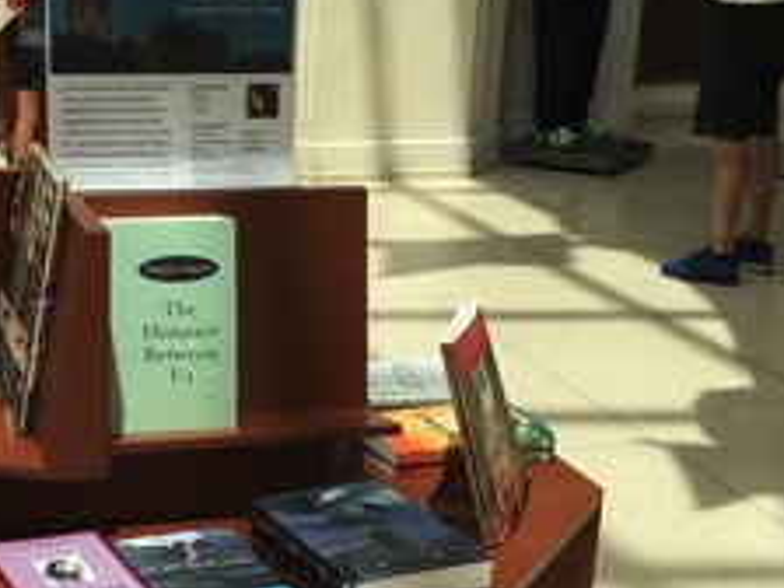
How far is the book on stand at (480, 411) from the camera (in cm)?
213.7
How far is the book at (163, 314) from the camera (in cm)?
207.0
